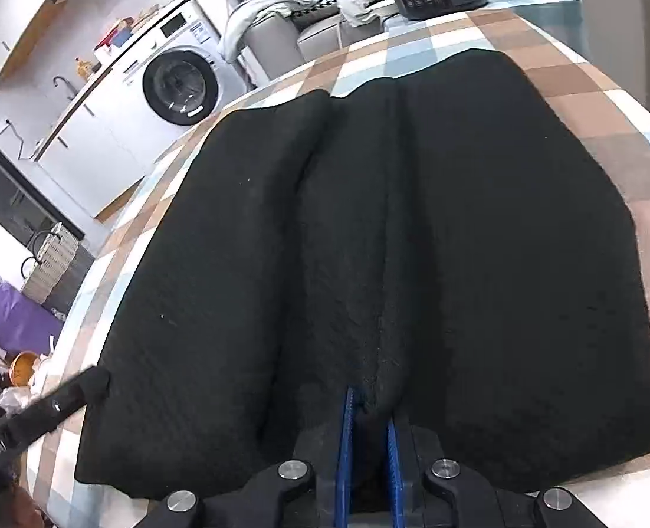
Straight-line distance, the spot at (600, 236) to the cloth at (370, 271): 10.0 cm.
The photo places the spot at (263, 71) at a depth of 166.8 cm.
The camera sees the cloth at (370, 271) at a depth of 15.4 cm.
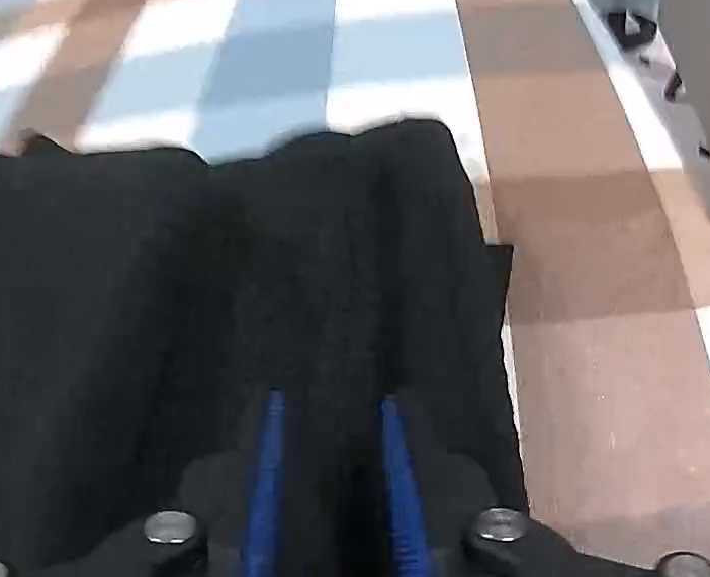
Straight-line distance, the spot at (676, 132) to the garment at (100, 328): 96.6 cm.
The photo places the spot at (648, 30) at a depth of 99.1 cm.
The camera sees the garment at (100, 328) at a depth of 15.5 cm.
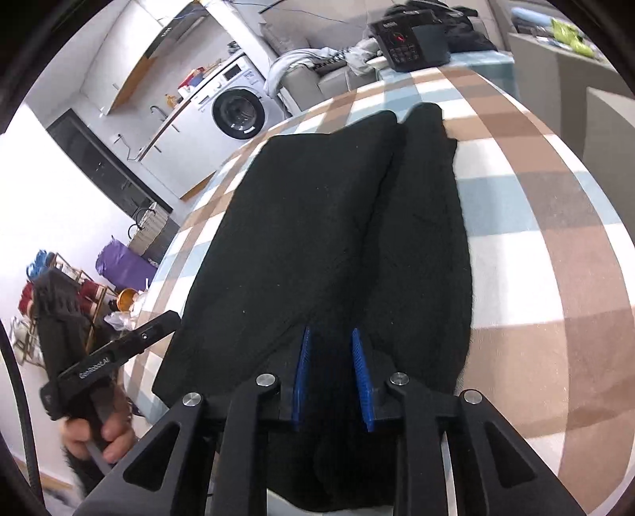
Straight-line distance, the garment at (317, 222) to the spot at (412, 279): 8.1 cm.
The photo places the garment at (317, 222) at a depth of 17.6 cm.
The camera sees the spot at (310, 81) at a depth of 128.4 cm.
